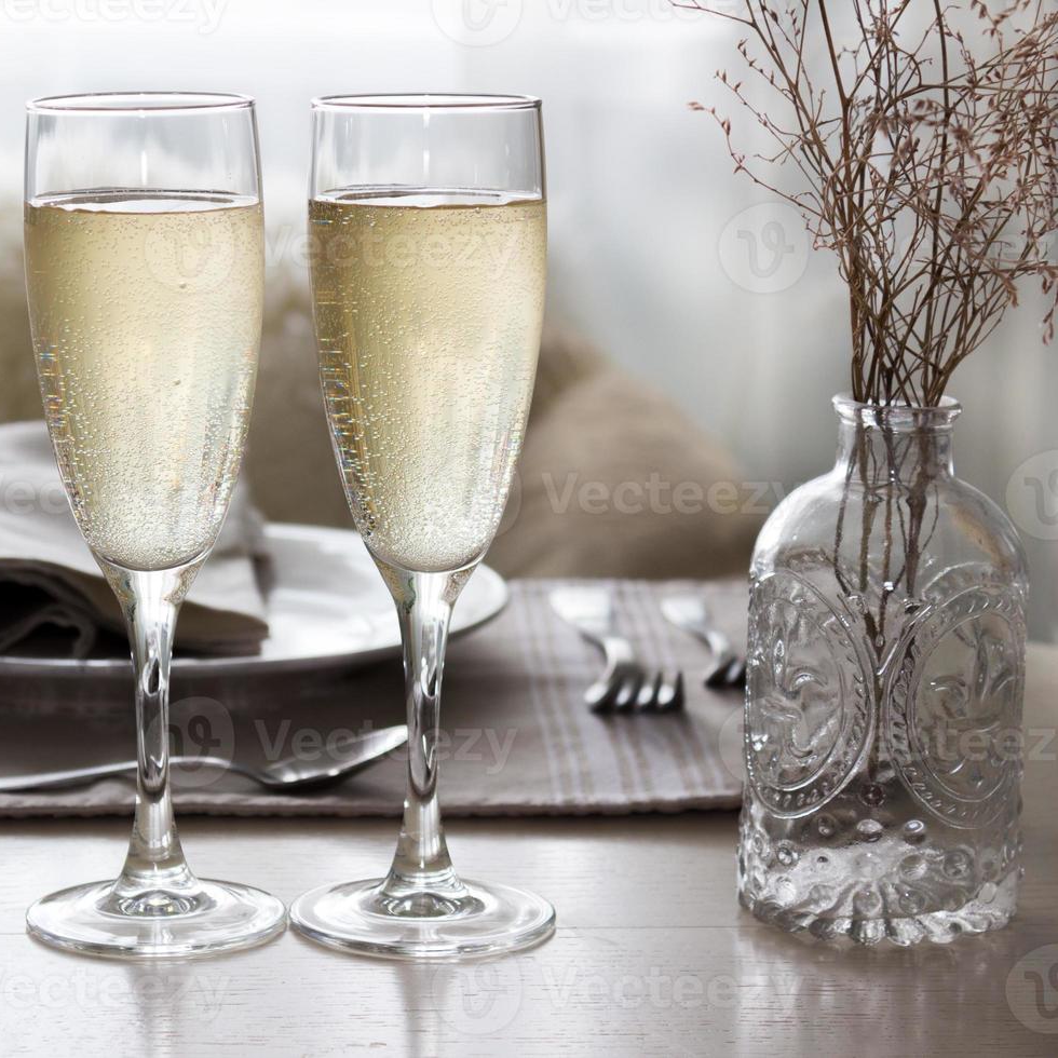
Prompt: Determine whether the silver fork @ column 619, row 658 is wider than 10 mm.
Response: yep

Prompt: Counting whichever dimension is longest, which is bigger, the embossed glass bottle @ column 882, row 693 or the champagne flute @ column 150, row 429?
Response: The champagne flute wins.

Prompt: Jaw opening for the embossed glass bottle @ column 882, row 693 in millimetres? Roughly is fine.
Response: Maybe 74 mm.

Prompt: If I'm looking through this camera, how far away is the silver fork @ column 619, row 658 in millimetres? Roughly is fine.
Response: 995 mm, roughly.

